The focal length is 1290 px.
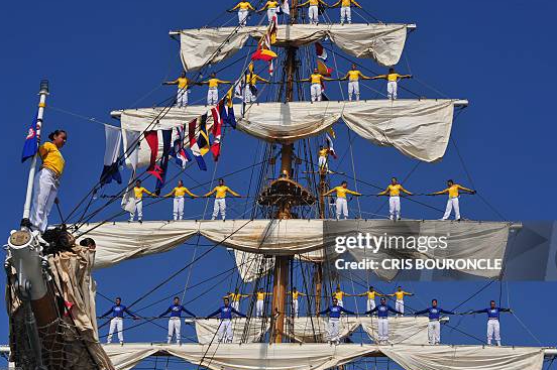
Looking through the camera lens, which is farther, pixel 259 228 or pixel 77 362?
pixel 259 228

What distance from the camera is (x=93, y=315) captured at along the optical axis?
17.8 meters

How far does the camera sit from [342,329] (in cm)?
3515

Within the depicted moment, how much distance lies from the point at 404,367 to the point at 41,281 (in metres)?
15.9

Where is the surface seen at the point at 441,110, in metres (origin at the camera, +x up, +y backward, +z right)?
(1.91, -33.07, 4.17)

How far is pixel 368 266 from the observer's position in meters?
31.6

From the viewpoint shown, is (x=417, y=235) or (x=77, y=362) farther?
(x=417, y=235)

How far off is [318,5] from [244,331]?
30.1 ft

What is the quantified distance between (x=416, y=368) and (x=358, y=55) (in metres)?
8.77

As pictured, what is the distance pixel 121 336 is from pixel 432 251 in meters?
7.79

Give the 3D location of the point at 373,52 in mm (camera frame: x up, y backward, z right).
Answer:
(3527, -34455, 2544)

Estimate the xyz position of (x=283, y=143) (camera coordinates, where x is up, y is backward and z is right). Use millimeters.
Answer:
(1081, -33719, 119)

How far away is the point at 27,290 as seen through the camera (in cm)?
1640

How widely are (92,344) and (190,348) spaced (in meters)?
13.5

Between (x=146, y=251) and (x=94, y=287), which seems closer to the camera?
(x=94, y=287)

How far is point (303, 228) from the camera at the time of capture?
103 feet

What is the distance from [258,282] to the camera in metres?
34.4

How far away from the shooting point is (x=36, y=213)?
16755mm

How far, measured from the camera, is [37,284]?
16.4 metres

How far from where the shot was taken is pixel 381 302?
1239 inches

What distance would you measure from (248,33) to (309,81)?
82.3 inches
